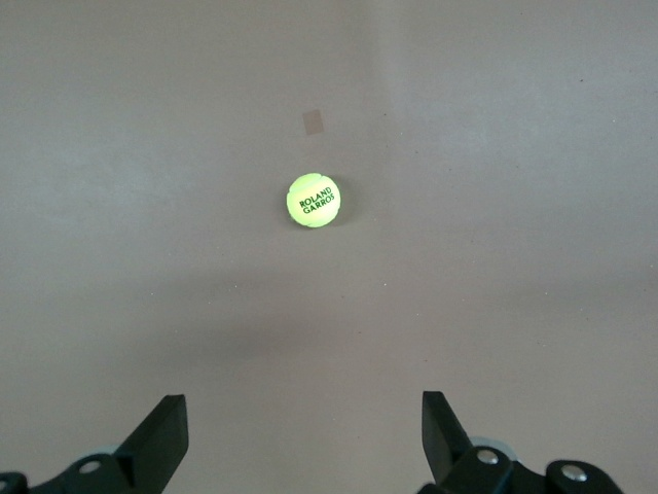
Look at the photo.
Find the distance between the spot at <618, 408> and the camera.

0.562 meters.

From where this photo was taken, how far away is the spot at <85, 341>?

0.599 meters.

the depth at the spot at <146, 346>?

0.594 meters.

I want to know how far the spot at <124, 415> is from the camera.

0.613 meters.

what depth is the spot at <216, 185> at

0.552 meters.

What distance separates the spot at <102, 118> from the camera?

0.548 meters.

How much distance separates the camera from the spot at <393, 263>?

0.552 meters.

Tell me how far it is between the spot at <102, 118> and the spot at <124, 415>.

0.443 meters.

